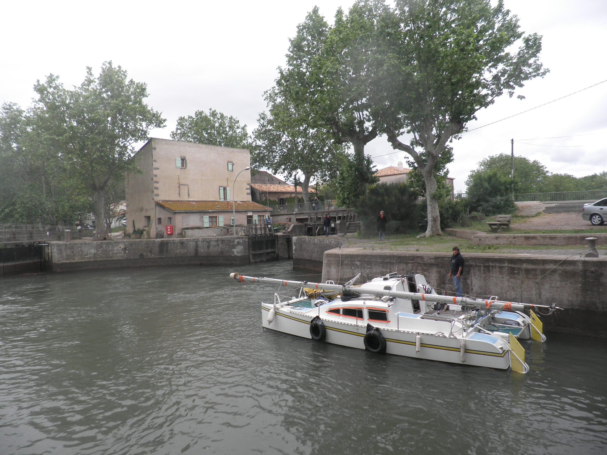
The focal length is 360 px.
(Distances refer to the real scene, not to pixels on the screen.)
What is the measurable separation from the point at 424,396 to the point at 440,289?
693 centimetres

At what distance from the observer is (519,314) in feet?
38.9

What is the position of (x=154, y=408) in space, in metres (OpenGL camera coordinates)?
(-3.42, -4.15, -8.31)

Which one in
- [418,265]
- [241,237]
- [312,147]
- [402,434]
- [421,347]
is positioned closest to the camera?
[402,434]

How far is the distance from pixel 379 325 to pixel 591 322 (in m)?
6.47

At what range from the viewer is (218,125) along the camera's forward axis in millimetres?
58562

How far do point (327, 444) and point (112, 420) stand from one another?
4.74m

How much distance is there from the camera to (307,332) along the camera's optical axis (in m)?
12.6

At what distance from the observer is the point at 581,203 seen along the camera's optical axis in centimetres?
2784

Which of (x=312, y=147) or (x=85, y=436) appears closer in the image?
(x=85, y=436)

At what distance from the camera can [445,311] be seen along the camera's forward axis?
12359 millimetres

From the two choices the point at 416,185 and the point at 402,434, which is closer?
the point at 402,434

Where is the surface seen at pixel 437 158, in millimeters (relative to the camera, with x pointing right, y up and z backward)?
(7963, 4119, -21562)

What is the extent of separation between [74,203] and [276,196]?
107ft

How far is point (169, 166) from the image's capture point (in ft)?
133

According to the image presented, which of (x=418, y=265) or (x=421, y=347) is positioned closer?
(x=421, y=347)

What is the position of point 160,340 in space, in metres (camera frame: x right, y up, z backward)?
(-5.10, -4.01, -12.92)

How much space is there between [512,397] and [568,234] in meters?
9.98

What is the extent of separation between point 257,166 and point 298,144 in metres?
7.46

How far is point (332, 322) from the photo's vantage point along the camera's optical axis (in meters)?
11.9

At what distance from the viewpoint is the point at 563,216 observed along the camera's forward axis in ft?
74.8

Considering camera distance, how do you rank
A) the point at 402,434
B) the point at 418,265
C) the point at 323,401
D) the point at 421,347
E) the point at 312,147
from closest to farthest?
the point at 402,434
the point at 323,401
the point at 421,347
the point at 418,265
the point at 312,147

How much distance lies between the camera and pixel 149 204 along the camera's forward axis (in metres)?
39.9
